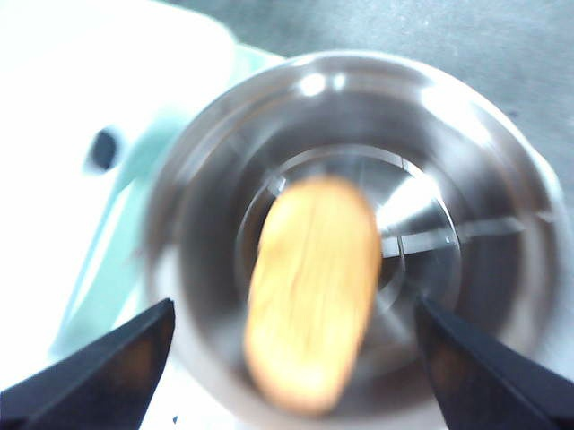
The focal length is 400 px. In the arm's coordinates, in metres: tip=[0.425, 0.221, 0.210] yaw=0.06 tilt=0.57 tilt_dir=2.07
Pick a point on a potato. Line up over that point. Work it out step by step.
Potato: at (313, 288)
Spot straight below the gripper: (318, 303)
Gap right in the picture ~ -0.003 m
Gap up in the picture ~ 0.005 m
Picture right, in the arm's axes = (cos(yaw), sin(yaw)) = (cos(0.06), sin(0.06)) = (0.998, 0.060)
Picture up, in the arm's axes = (-sin(yaw), cos(yaw)) = (-0.060, 0.998)
Move = gap right * picture right + gap up * picture up = -0.003 * (0.998, 0.060) + 0.005 * (-0.060, 0.998) = (-0.003, 0.005) m
Target = tip + move = (0.425, 0.221) + (-0.003, 0.005) = (0.422, 0.226) m
Distance to move = sqrt((-0.003)**2 + 0.005**2) = 0.006 m
Lined up before moving (within 0.02 m)? 0.006 < 0.02, so yes
